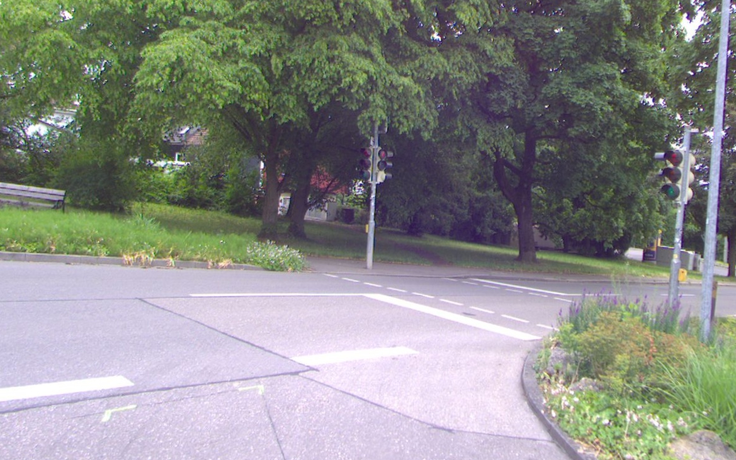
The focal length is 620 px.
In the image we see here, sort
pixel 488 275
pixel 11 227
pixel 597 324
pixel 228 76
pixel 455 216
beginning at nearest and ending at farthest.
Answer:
pixel 597 324, pixel 11 227, pixel 228 76, pixel 488 275, pixel 455 216

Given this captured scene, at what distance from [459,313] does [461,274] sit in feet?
26.5

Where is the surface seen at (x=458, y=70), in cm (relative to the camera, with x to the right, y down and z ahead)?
(253, -426, 1690)

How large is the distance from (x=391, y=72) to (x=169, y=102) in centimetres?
523

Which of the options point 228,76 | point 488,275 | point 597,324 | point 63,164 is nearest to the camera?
point 597,324

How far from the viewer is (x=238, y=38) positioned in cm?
1407

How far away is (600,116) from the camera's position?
18205 mm

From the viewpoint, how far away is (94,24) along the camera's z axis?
50.9 feet

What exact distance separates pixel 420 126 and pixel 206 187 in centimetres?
1979

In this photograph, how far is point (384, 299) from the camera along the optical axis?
10353 mm

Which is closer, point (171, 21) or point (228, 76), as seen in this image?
point (228, 76)

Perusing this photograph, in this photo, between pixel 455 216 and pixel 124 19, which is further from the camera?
pixel 455 216

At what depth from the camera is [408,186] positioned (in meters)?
21.6

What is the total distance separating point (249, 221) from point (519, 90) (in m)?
17.0

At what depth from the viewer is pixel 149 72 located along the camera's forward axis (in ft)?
44.4

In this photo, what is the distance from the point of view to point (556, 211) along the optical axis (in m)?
31.5

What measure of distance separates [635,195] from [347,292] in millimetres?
19140

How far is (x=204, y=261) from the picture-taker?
40.2 ft

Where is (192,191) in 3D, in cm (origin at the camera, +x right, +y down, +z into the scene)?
(-873, -190, 3244)

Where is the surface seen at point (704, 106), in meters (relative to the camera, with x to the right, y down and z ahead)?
(7.13, -2.51, 12.41)

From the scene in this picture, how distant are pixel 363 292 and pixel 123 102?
305 inches

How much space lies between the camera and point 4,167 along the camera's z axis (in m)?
29.9

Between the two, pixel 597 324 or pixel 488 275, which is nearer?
pixel 597 324
